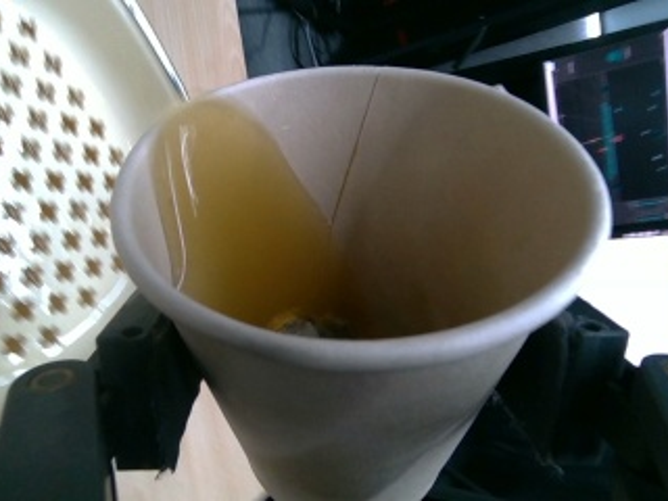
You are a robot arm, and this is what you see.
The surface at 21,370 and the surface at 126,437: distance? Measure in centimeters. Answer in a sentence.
The vector from the surface at 21,370 to the surface at 126,437 has a length of 9.2 cm.
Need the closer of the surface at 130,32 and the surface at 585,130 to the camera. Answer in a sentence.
Comparing the surface at 130,32 with the surface at 585,130, the nearer to the camera is the surface at 130,32.
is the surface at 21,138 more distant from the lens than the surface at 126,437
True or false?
true
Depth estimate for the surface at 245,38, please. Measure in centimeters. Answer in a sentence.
In this image, the depth of the surface at 245,38 is roughly 154.0 cm.
